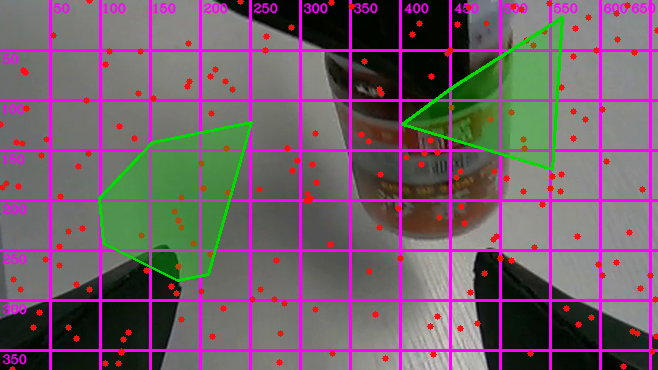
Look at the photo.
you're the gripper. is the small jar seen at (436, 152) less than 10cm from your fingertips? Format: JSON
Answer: {"answer": true}
